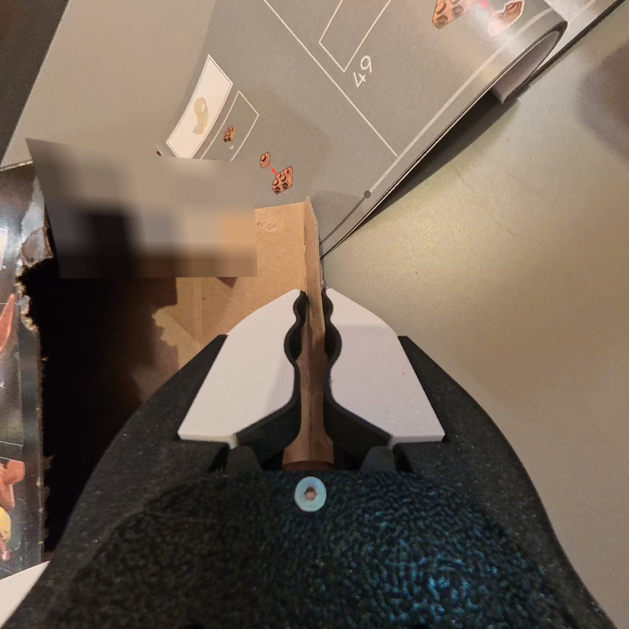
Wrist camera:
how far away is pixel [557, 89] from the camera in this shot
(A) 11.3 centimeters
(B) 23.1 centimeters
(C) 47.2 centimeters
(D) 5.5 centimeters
(A) 11.3 centimeters
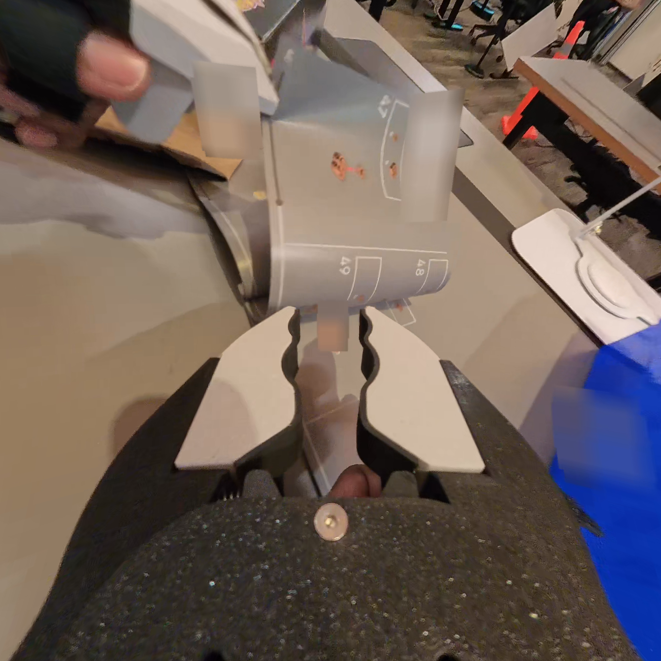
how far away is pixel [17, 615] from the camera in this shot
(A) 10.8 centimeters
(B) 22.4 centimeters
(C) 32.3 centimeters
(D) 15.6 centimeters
(A) 10.8 centimeters
